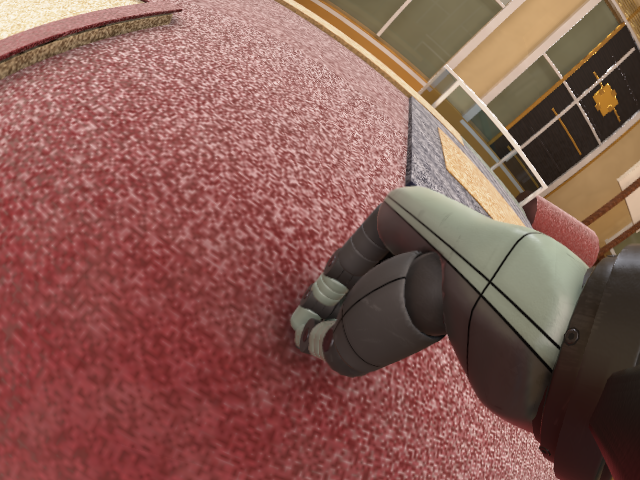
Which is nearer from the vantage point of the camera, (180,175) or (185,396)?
(185,396)

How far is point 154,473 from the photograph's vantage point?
0.106 metres

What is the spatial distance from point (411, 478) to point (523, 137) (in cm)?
298.4

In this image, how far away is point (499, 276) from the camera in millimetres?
66

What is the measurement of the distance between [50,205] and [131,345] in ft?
0.358

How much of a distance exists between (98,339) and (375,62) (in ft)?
3.249

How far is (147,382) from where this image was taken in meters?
0.133

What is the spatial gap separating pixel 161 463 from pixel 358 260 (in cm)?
15.9

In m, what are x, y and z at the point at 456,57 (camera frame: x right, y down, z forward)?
(1.134, -1.516, 1.996)

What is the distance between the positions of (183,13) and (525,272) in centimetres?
58.3

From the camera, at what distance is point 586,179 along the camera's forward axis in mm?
2297

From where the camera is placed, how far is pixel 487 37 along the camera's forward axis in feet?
6.153

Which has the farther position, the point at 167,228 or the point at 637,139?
the point at 637,139

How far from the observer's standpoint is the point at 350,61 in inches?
28.41

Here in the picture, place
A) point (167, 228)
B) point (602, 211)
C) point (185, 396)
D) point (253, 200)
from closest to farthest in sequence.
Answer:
point (185, 396)
point (167, 228)
point (253, 200)
point (602, 211)

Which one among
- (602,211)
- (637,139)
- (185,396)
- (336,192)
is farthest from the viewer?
(637,139)

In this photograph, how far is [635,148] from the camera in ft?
5.971

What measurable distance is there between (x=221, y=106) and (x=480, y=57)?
8.864 feet

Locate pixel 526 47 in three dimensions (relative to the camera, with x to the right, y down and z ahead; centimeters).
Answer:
(179.5, -167.3, 179.2)

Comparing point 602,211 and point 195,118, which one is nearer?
point 195,118

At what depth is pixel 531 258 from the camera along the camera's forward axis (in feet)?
0.202

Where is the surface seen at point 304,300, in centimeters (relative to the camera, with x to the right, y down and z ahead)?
(-1.0, 3.9, 19.3)

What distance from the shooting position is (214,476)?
123 millimetres
